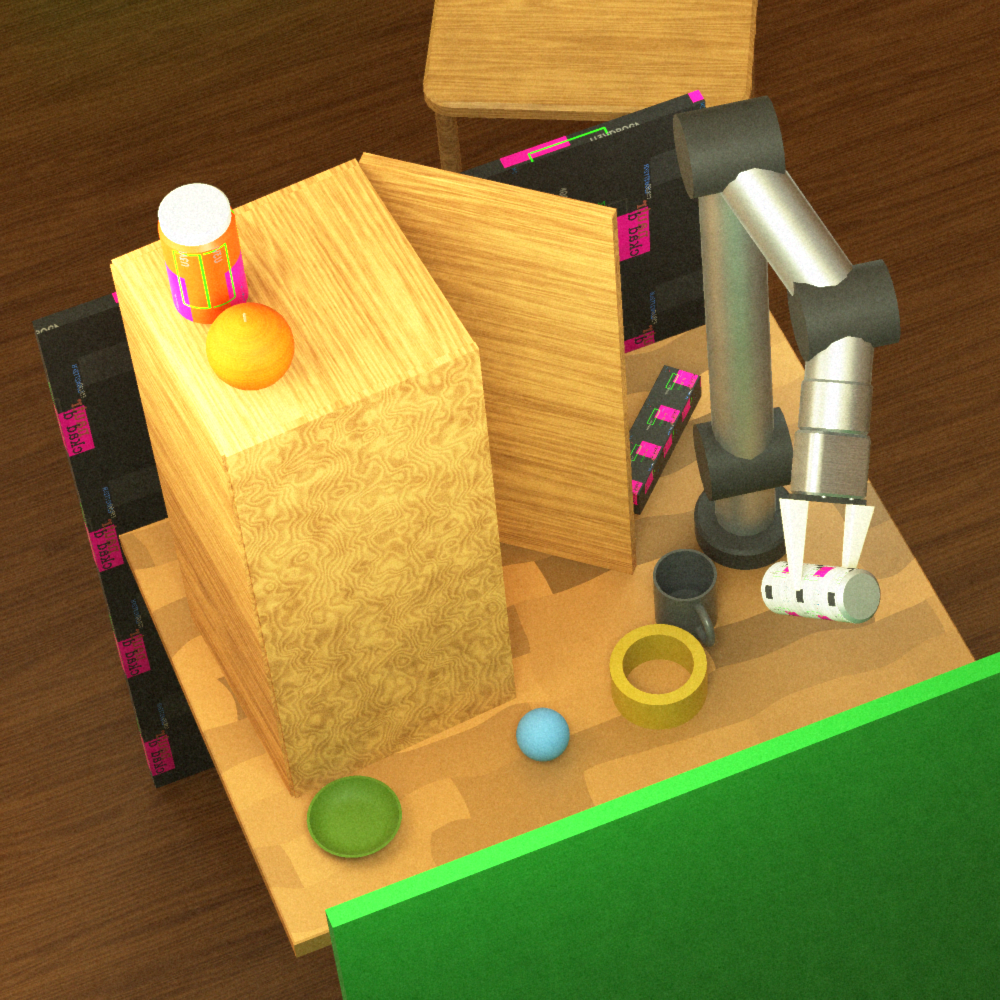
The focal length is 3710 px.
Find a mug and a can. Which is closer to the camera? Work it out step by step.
Mug: at (687, 593), depth: about 403.5 cm
Can: at (822, 593), depth: about 360.5 cm
Comparison: 360.5 < 403.5
Answer: can
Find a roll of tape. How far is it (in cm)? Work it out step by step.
Position in the image: (657, 648)
Opposite edges: (659, 624), (659, 729)
Size in the image = 729 - 624 = 105 px
Physical size: about 11.4 cm
Distance = focal length * physical size / size in the image = 3710 * 11.4 / 105 = 402.8 cm
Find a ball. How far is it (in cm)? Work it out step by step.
Position in the image: (542, 734)
Opposite edges: (516, 735), (569, 735)
Size in the image = 569 - 516 = 53 px
Physical size: about 5.6 cm
Distance = focal length * physical size / size in the image = 3710 * 5.6 / 53 = 392.0 cm
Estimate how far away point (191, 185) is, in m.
3.455
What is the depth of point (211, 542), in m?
3.705
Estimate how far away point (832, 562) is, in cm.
405.2
